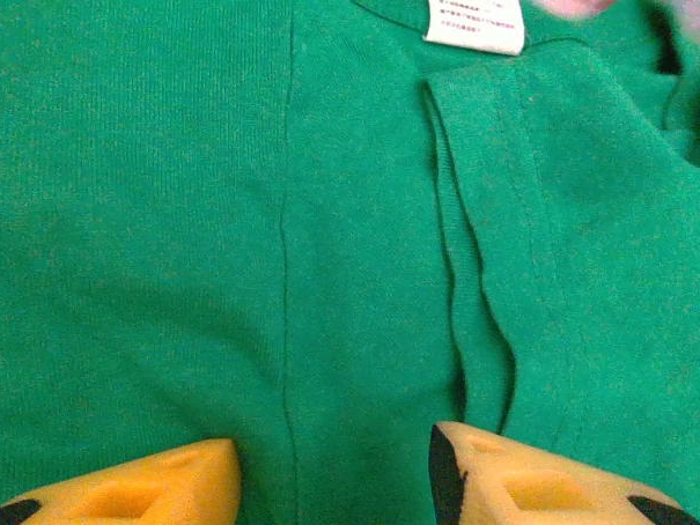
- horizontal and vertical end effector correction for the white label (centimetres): right by 4.2 / up by 8.1
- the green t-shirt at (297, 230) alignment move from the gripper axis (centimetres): left by 0.7 / up by 3.8
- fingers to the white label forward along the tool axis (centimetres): 7.3
